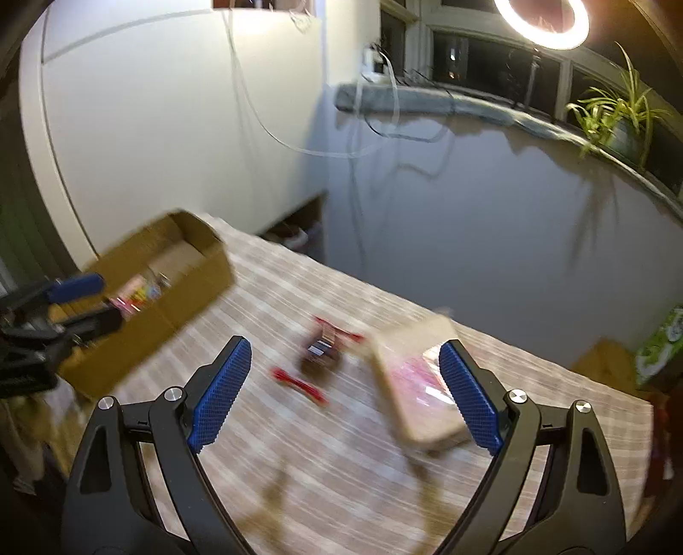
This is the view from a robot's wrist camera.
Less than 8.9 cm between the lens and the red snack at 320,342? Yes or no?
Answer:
no
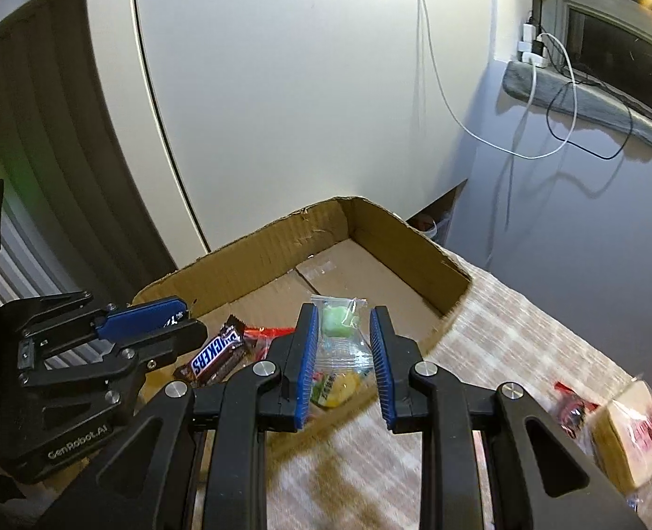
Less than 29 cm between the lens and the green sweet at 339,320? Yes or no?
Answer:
yes
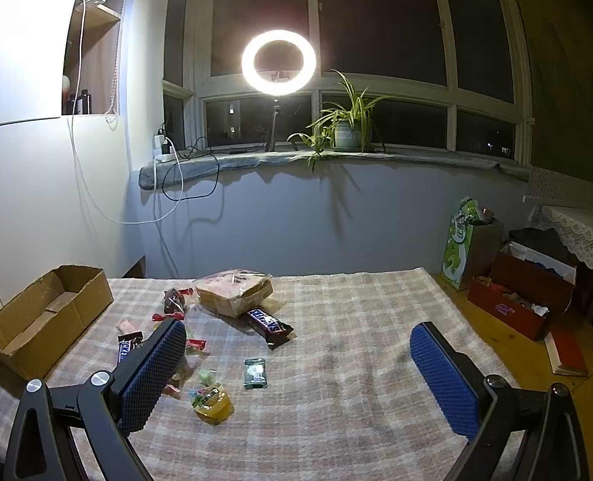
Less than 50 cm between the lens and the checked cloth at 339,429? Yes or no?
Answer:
yes
